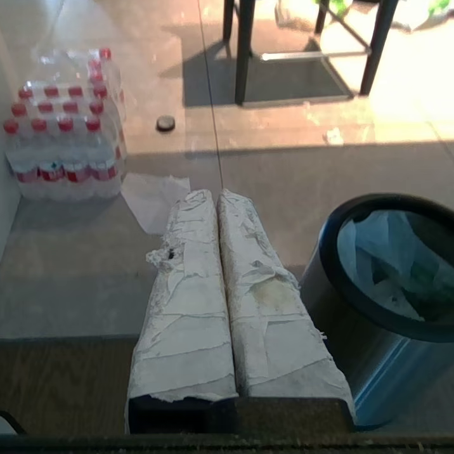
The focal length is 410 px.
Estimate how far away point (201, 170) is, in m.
1.08
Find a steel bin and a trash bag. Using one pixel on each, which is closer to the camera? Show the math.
Steel bin: pixel (381, 359), depth ≈ 48.4 cm
Trash bag: pixel (396, 267), depth ≈ 59.3 cm
Comparison: 48.4 < 59.3
Closer to the camera: steel bin
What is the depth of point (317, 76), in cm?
135.7
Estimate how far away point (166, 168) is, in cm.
109.7
